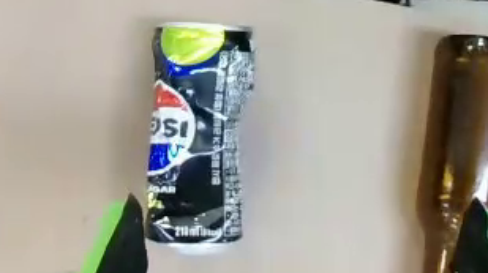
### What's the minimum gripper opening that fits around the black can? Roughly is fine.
4 cm

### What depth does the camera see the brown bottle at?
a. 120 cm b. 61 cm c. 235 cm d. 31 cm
d

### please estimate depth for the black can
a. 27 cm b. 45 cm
a

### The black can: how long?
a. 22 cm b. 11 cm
b

